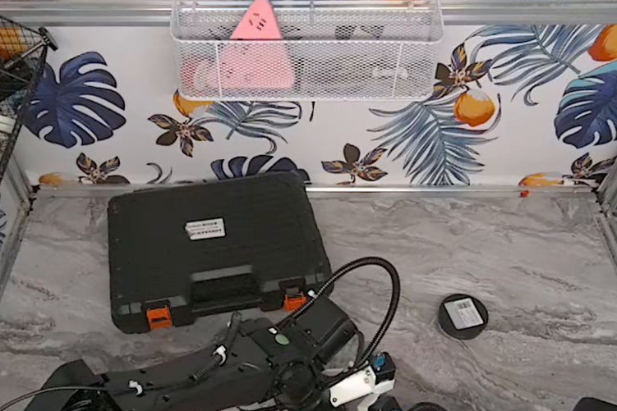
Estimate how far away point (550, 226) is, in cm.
119.7
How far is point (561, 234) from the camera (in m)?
1.176
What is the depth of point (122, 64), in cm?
105.8
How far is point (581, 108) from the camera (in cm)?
112.6
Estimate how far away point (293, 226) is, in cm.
109.0
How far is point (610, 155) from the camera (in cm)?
121.8
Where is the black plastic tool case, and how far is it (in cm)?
(180, 255), 107.3 cm
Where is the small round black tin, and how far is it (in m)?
(463, 317), 1.032 m
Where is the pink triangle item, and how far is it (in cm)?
(256, 51), 93.9 cm
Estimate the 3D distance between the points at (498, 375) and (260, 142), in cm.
60.8
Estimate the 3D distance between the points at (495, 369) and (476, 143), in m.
0.457
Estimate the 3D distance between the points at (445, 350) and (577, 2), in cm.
58.9
